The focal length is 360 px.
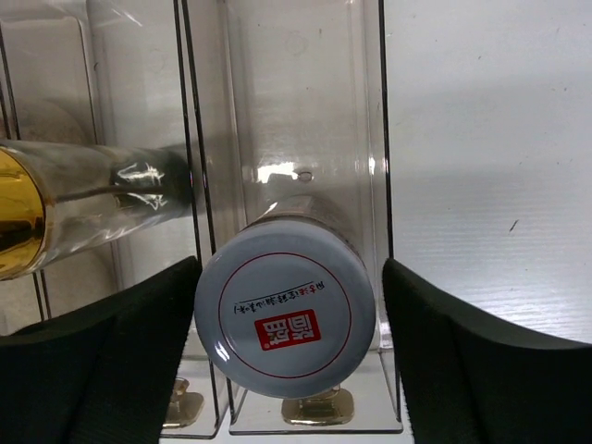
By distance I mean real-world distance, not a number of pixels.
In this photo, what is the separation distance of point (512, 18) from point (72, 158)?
0.704ft

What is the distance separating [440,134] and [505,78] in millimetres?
44

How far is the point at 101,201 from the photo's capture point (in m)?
0.126

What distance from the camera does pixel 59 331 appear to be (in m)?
0.074

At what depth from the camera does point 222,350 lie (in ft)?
0.363

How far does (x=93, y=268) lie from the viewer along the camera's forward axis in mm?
226

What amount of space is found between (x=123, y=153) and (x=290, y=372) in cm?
11.7

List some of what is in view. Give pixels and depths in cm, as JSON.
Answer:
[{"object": "squat red-rimmed jar", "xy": [286, 315], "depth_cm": 10.6}]

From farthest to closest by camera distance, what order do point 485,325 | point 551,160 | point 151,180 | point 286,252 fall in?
1. point 551,160
2. point 151,180
3. point 286,252
4. point 485,325

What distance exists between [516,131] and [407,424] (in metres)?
0.188

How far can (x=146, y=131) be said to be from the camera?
0.691 ft

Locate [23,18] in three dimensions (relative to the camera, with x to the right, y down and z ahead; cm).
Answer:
(-16.0, -11.5, 20.5)

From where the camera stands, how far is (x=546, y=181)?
198mm

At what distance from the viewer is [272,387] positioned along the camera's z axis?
112 millimetres

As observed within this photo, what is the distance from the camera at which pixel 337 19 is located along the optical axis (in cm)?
19.3

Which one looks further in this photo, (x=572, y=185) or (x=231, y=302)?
(x=572, y=185)

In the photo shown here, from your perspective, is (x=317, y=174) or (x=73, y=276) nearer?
(x=317, y=174)

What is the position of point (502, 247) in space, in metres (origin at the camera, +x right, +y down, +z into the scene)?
(0.113, 0.016, 0.206)
